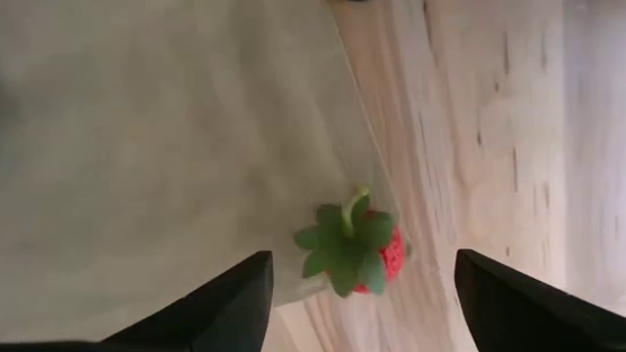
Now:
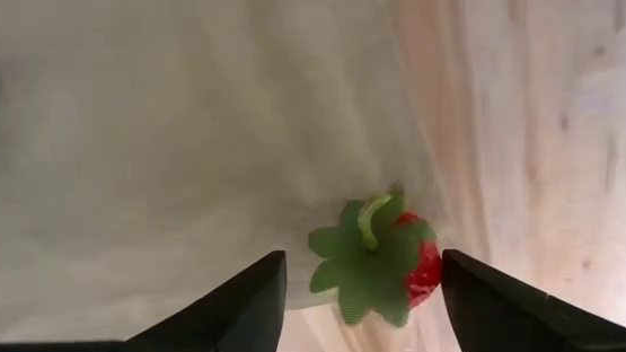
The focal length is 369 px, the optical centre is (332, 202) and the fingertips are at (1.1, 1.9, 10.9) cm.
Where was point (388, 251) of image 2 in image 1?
[364, 238]
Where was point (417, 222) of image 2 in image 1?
[384, 215]
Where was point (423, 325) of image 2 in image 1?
[382, 312]
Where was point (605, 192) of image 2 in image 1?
[514, 191]
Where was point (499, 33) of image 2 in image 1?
[427, 74]
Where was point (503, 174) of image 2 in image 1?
[439, 180]
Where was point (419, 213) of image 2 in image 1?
[380, 210]
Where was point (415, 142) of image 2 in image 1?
[371, 153]
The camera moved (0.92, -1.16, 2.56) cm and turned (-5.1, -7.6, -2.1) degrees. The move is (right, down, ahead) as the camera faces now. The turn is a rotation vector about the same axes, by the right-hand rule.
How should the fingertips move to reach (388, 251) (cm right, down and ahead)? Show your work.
Same point in image 1: (364, 238)
Lens distortion: small
With the camera's turn undone = (364, 238) rotated by (5.1, 7.6, 2.1) degrees = (413, 207)
Parallax in y = 207 - 251 = -44 px
Pixels from centre = 207 - 202 = 5 px
Depth = (focal length * move down - pixels from centre * move ahead) / parallax = (369 * (-1.16) - 5 * 2.56) / (-44) = (-428.04 - 12.8) / (-44) = -440.84 / (-44) = 10.0 cm
Right of the camera = (x - centre x) * depth / focal length = (388 - 332) * 10.0 / 369 = 1.5 cm
Down from the camera = (y - centre y) * depth / focal length = (251 - 202) * 10.0 / 369 = 1.3 cm
From the fingertips = (right, down, depth) - fingertips = (1.5, 1.3, 10.0) - (1.1, 1.9, 10.9) = (0.4, -0.6, -0.9) cm
Is that point where the fingertips would close? yes
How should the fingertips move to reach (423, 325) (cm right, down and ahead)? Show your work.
Same point in image 1: (382, 312)
Lens distortion: small
With the camera's turn undone = (382, 312) rotated by (5.1, 7.6, 2.1) degrees = (428, 282)
Parallax in y = 282 - 325 = -43 px
Pixels from centre = 282 - 202 = 80 px
Depth = (focal length * move down - pixels from centre * move ahead) / parallax = (369 * (-1.16) - 80 * 2.56) / (-43) = (-428.04 - 204.8) / (-43) = -632.84 / (-43) = 14.7 cm
Right of the camera = (x - centre x) * depth / focal length = (423 - 332) * 14.7 / 369 = 3.6 cm
Down from the camera = (y - centre y) * depth / focal length = (325 - 202) * 14.7 / 369 = 4.9 cm
From the fingertips = (right, down, depth) - fingertips = (3.6, 4.9, 14.7) - (1.1, 1.9, 10.9) = (2.5, 3.0, 3.8) cm
Is that point where the fingertips would close? no
